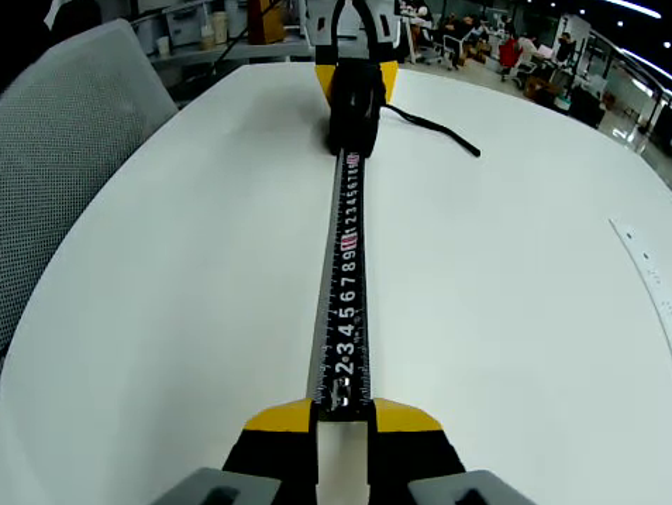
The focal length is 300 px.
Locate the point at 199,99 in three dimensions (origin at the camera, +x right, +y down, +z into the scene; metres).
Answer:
(-0.218, -0.243, 0.393)

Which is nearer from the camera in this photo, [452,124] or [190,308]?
[190,308]

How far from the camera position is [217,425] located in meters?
0.12

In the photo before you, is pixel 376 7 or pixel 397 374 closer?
pixel 397 374

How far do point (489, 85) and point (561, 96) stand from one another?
133.7cm

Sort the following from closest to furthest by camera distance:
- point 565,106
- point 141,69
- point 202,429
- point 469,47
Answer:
point 202,429, point 141,69, point 565,106, point 469,47

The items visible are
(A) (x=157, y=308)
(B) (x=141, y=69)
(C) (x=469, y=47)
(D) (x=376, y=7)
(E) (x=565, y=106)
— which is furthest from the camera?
(C) (x=469, y=47)

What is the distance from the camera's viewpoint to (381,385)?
138 mm

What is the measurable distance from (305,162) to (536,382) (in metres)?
0.25

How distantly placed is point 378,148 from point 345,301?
19.0 cm

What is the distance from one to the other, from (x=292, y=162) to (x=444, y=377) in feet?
0.71

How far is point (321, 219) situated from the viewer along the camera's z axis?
0.708 ft

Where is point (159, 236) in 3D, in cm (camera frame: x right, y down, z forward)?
(-13.4, -1.3, 19.9)

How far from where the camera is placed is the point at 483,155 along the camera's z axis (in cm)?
30.6

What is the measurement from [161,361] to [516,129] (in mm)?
533

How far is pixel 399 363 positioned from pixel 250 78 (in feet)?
1.73

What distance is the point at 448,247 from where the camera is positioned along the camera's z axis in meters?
0.20

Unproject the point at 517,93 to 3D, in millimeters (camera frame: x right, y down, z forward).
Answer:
(2667, -2391, 3367)

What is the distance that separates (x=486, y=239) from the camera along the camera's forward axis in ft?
0.70

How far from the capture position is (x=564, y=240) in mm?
220

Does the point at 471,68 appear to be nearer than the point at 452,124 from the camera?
No

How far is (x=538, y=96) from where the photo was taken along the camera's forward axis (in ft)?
10.98

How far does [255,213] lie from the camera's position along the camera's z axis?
217mm
